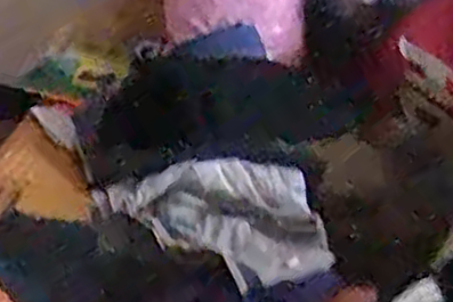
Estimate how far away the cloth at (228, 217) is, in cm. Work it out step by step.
Opposite edges: (110, 212), (299, 169)
Real size ≈ 15.8 cm
Apparent size = √((299 - 110)² + (212 - 169)²) = 194 px
Focal length ≈ 810 px
Depth = focal length × real size / apparent size = 810 × 15.8 / 194 = 66.0 cm
